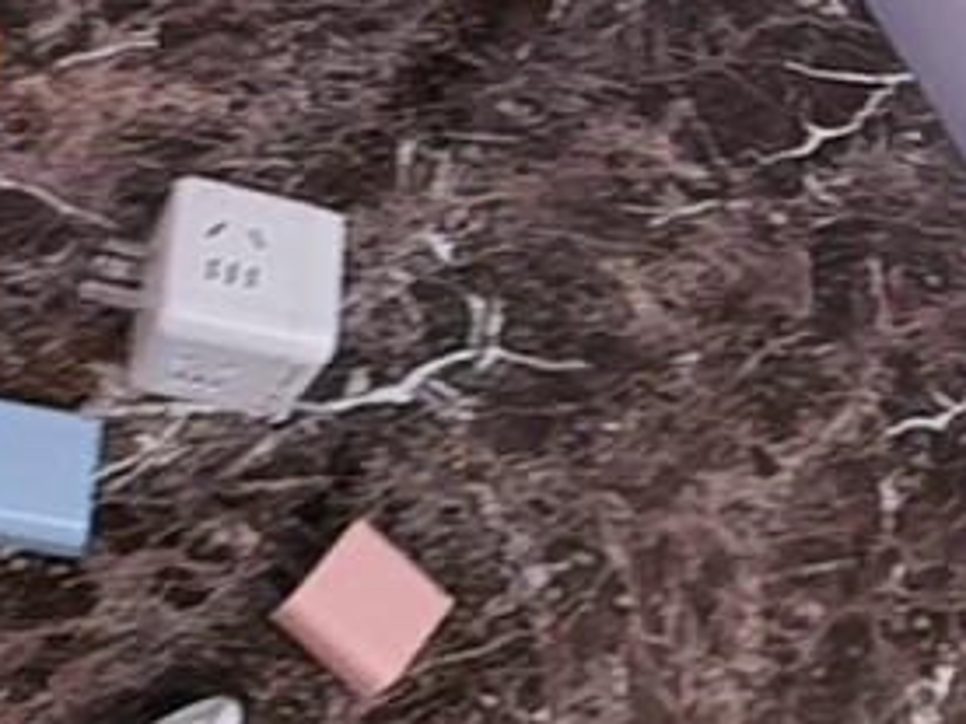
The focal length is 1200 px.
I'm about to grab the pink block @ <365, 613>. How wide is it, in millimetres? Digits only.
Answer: 42
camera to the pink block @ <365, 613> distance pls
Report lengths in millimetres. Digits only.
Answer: 374
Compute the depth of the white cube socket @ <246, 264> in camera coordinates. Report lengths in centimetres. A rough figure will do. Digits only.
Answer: 36
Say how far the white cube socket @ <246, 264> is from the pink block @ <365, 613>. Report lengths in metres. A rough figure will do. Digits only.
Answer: 0.12
